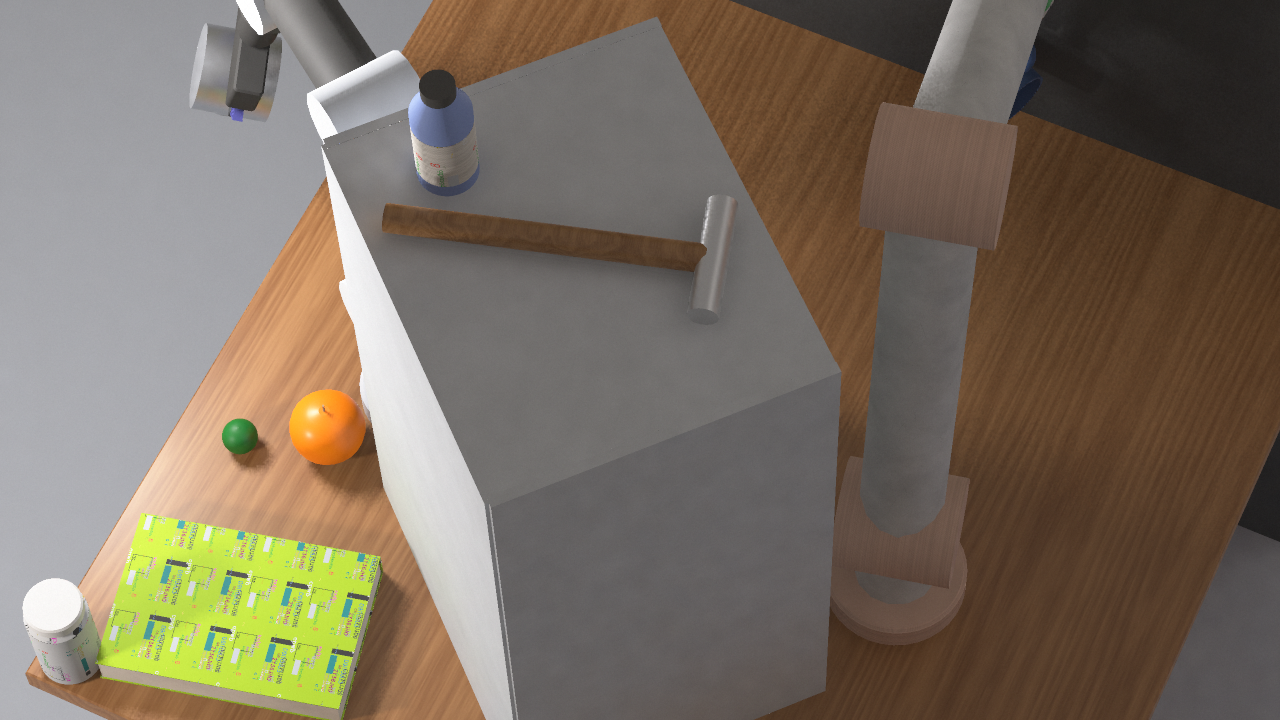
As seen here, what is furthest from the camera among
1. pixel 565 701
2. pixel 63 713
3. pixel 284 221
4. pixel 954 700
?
pixel 284 221

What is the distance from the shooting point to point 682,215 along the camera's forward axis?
3114mm

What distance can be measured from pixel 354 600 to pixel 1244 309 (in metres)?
0.95

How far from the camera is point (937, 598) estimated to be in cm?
360.2

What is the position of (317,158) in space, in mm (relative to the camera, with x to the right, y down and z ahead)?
(-409, -256, 4725)

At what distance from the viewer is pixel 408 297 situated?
10.112ft

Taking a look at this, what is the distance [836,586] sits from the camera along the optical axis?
142.15 inches

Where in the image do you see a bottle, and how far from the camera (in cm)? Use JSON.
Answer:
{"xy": [443, 135], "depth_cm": 304.9}

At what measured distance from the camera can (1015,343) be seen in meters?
3.78

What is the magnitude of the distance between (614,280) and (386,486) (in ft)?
2.19

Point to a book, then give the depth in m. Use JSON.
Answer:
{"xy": [240, 617], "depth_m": 3.610}

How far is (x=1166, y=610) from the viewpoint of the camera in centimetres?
362.8

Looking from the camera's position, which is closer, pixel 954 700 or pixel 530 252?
pixel 530 252

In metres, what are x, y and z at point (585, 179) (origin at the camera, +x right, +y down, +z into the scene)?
(-0.046, -0.152, 3.134)

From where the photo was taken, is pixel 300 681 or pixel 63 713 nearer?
pixel 300 681

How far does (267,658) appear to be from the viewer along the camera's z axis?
3588 mm

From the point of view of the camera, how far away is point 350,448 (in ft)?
12.10

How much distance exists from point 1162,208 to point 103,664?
1178 millimetres

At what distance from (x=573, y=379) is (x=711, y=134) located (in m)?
0.26
